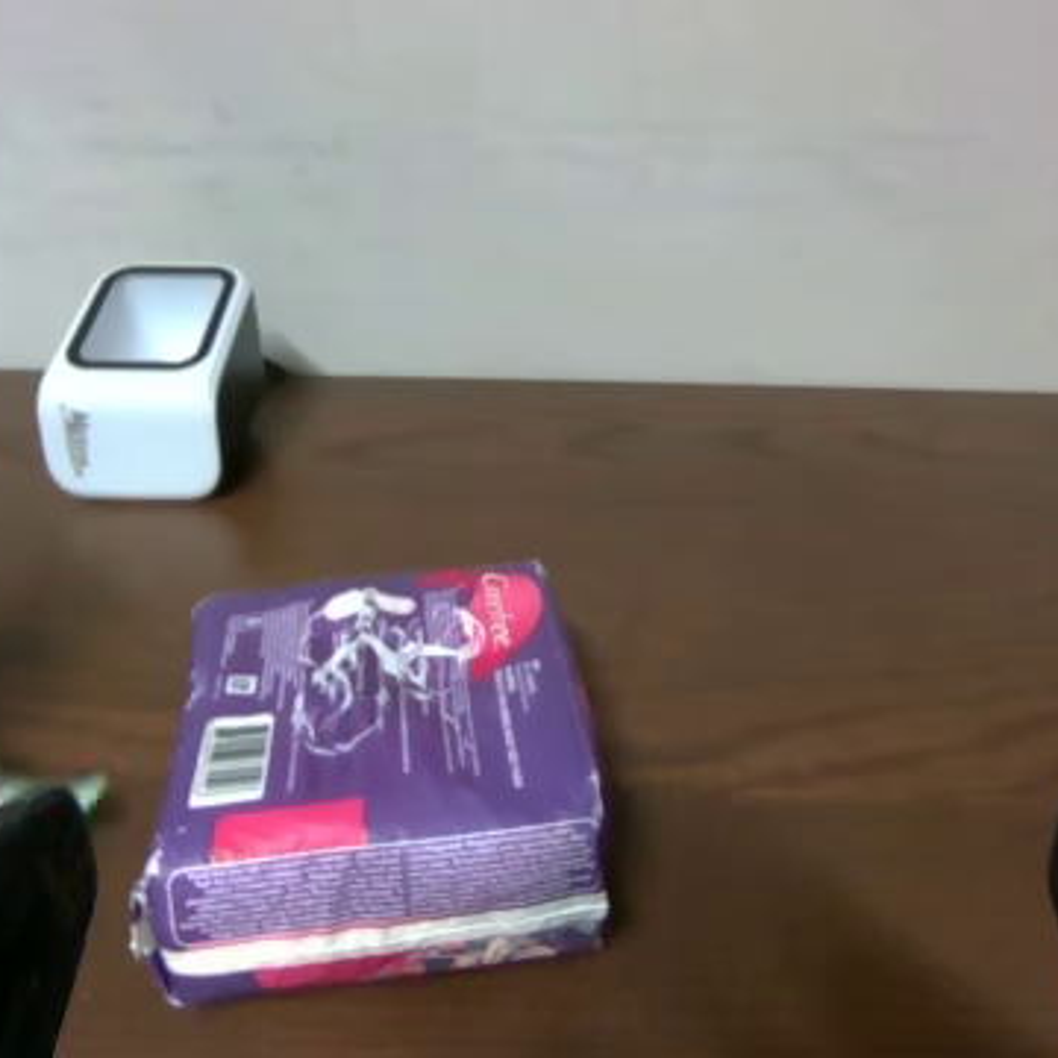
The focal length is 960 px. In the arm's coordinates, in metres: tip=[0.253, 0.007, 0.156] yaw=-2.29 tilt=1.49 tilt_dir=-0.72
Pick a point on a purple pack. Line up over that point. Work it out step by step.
Purple pack: at (380, 824)
Going straight down, the gripper lands: below the image
Offset right in the image ≈ -0.044 m
Offset up in the image ≈ 0.096 m
Image right, in the arm's axes = (cos(yaw), sin(yaw)) = (cos(-2.29), sin(-2.29)) = (-0.659, -0.752)
Image up, in the arm's axes = (-sin(yaw), cos(yaw)) = (0.752, -0.659)
Move = offset right * image right + offset up * image up = -0.044 * (-0.659, -0.752) + 0.096 * (0.752, -0.659) = (0.101, -0.030) m
Goal = tip + move = (0.253, 0.007) + (0.101, -0.030) = (0.354, -0.023) m
Length of the move = sqrt(0.101^2 + (-0.030)^2) = 0.105 m
Lined up before moving (within 0.02 m)? 0.105 >= 0.02, so no
